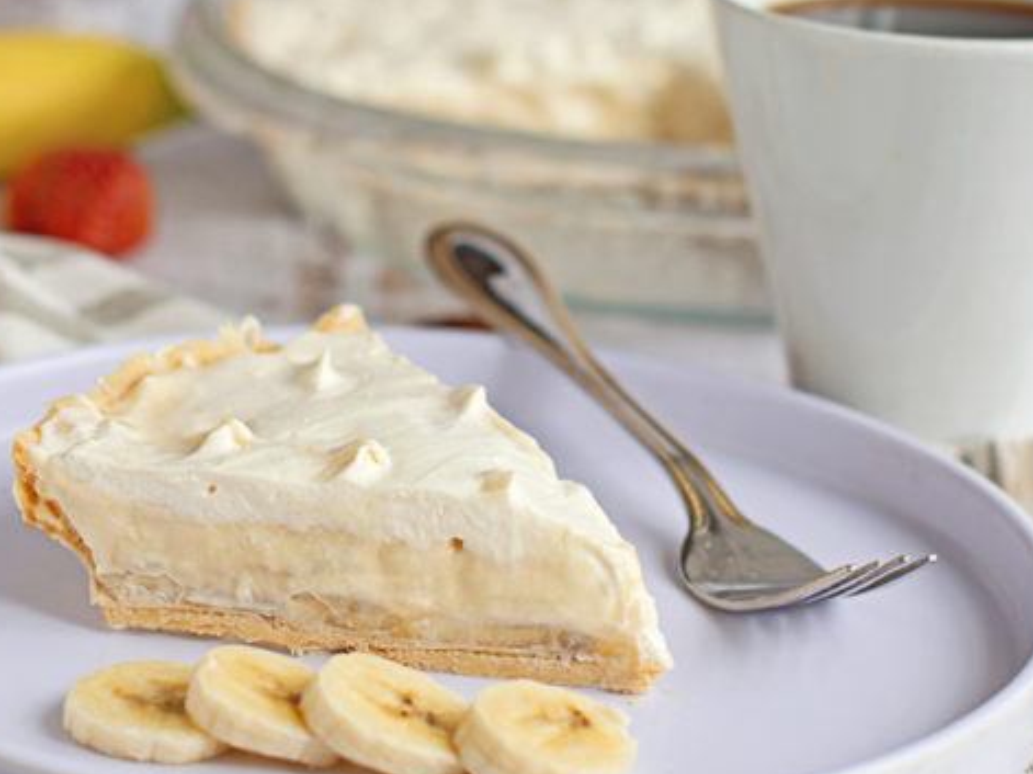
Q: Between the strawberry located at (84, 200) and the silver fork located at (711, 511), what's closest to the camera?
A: The silver fork is the nearer one.
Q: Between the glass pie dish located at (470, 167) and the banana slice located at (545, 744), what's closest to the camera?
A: The banana slice is the nearer one.
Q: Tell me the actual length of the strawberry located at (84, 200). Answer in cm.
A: Best guess, 3.5 centimetres.
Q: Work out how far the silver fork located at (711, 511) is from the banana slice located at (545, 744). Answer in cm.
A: ~11.5 centimetres
